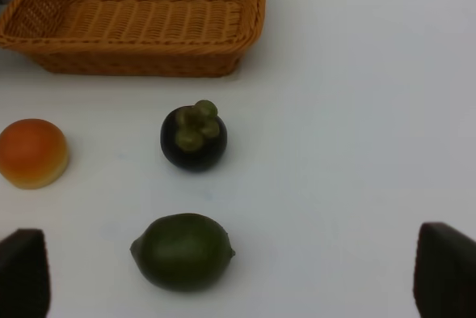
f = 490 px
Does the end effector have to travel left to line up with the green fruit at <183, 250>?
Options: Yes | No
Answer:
Yes
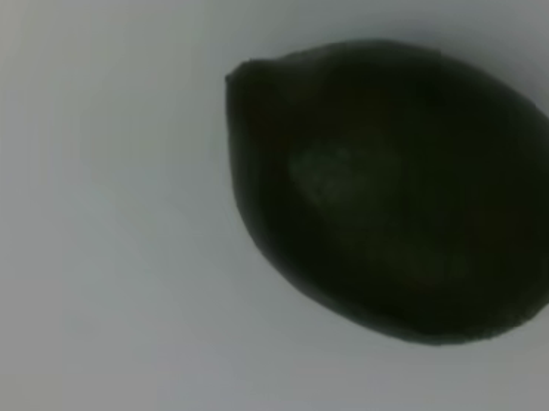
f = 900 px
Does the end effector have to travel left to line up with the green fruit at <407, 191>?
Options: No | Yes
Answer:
No
